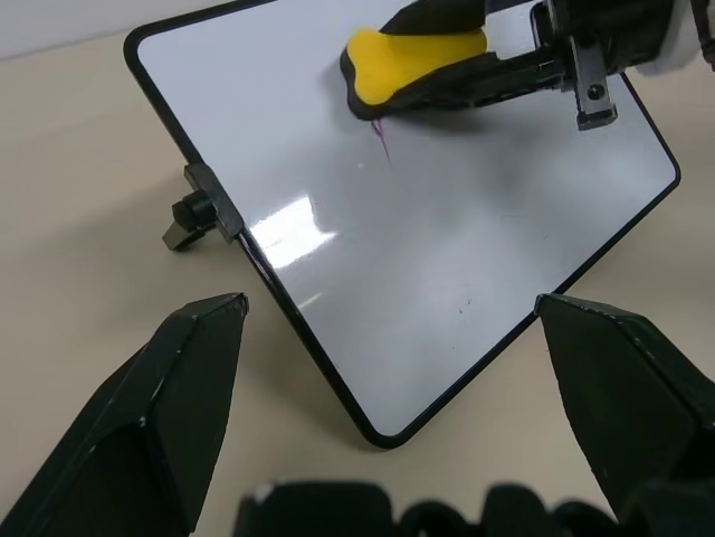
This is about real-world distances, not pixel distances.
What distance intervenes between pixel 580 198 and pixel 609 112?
80 millimetres

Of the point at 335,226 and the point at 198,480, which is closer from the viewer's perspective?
the point at 198,480

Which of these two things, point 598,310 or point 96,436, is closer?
point 96,436

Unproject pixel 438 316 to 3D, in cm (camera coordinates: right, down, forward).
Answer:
(3.6, 2.0, 19.6)

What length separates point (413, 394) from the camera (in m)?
0.186

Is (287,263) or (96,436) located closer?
(96,436)

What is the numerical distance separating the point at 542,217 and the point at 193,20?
18.5cm

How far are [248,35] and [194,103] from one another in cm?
4.0

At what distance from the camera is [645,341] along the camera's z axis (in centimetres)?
7.1

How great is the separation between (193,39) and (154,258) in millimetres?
117

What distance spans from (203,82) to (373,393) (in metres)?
0.141

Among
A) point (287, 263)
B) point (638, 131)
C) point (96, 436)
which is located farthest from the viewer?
point (638, 131)

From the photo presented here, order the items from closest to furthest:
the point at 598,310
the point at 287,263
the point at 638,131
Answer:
the point at 598,310 → the point at 287,263 → the point at 638,131

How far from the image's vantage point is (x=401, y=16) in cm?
19.0

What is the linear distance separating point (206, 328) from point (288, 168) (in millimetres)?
114

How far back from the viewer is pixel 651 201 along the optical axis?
0.892ft

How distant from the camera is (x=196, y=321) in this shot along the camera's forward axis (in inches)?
3.00

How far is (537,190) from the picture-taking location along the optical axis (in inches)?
9.05

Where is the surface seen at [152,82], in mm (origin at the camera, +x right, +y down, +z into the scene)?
(-77, -71, 164)

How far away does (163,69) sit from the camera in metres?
0.167

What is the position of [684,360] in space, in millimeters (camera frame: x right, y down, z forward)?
(51, 14, 67)

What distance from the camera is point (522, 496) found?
59 millimetres

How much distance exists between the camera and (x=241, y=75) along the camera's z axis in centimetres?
17.8
